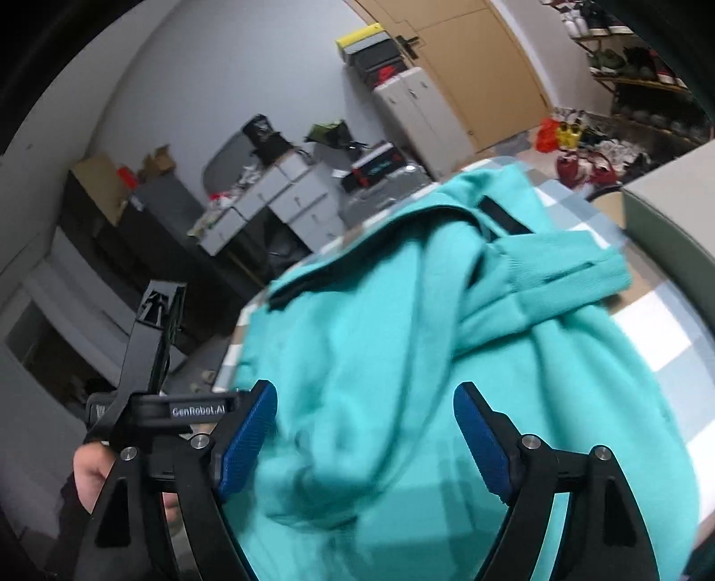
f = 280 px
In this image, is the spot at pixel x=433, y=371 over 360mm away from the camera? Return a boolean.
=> False
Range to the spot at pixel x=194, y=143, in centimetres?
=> Roughly 161.3cm
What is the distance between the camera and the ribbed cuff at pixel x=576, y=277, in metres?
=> Roughly 0.174m
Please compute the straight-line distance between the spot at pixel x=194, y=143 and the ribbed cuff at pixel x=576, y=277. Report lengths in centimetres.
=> Roughly 250.2cm
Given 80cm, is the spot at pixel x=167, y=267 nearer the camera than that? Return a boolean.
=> False
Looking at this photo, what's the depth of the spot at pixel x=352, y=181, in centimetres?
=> Roughly 141.9cm
